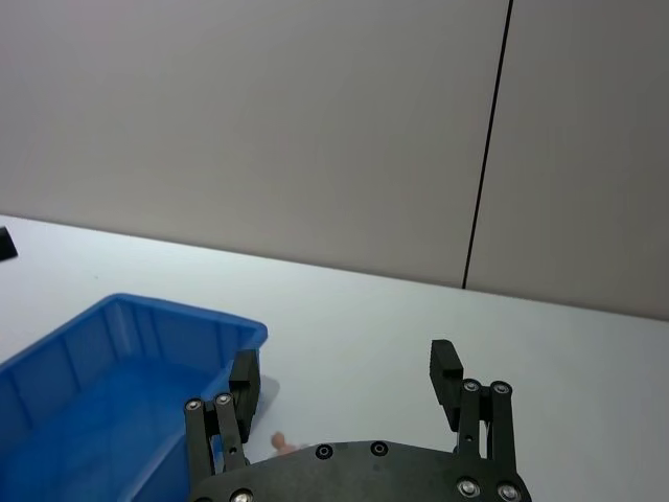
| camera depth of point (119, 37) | 0.58 m |
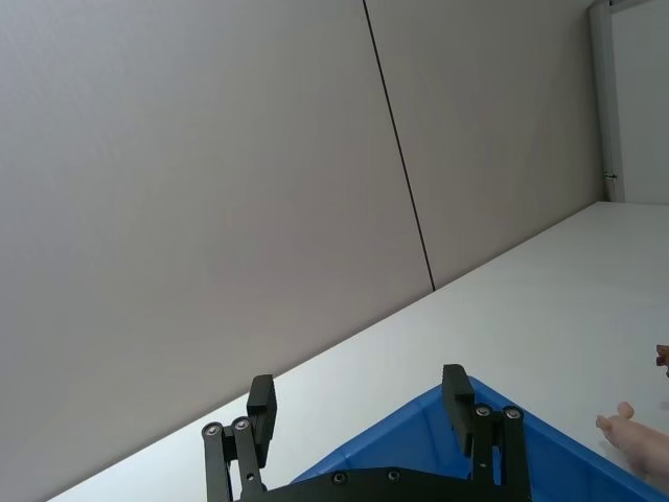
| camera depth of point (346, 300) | 0.59 m |
